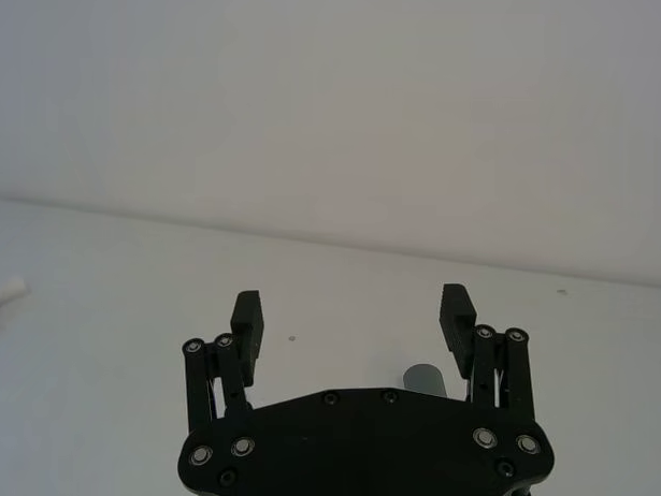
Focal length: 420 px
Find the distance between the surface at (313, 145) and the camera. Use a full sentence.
Judging by eye, the surface at (313, 145) is 0.404 meters from the camera.
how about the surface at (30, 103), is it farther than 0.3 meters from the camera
Yes
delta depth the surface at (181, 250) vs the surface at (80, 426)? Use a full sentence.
Subtracting the depth of the surface at (80, 426) from that of the surface at (181, 250) gives 0.167 meters.
